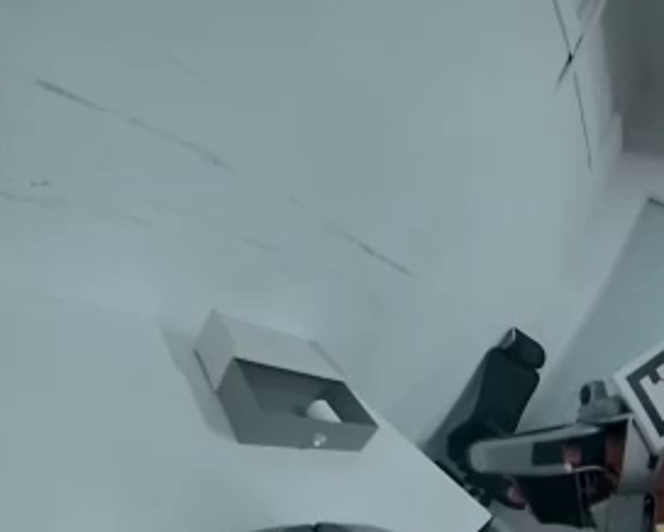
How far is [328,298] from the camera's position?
858mm

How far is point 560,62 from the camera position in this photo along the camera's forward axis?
1.06 m

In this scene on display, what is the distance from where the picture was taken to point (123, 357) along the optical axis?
433 millimetres

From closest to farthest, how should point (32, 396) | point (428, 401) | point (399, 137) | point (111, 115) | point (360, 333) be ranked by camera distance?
point (32, 396) → point (111, 115) → point (399, 137) → point (360, 333) → point (428, 401)

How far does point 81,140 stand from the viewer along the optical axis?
0.43m

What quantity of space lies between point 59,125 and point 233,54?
0.26 metres

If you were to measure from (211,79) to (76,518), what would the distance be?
563 mm

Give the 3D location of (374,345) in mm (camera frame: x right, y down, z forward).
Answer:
(127, 230, 1060)

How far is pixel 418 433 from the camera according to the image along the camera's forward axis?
5.250 feet

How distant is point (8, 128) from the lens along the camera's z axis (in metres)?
0.36

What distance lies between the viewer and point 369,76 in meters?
0.69

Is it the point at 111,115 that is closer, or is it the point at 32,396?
the point at 32,396

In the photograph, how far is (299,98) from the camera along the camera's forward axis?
0.62 meters

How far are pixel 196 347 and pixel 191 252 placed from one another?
0.533ft

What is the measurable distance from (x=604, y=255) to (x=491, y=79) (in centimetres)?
147.7

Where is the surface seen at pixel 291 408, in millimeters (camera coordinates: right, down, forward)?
(-62, 220, 536)

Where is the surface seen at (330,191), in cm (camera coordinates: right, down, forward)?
(-0.2, -14.8, 73.9)

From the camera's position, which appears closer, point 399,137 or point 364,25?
point 364,25

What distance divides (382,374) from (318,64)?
0.90m

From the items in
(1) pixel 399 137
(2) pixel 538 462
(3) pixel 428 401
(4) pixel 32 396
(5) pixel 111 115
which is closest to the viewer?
(2) pixel 538 462

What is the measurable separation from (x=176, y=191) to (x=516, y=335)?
1.69m

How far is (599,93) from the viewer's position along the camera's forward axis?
1.33m

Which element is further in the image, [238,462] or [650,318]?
[650,318]
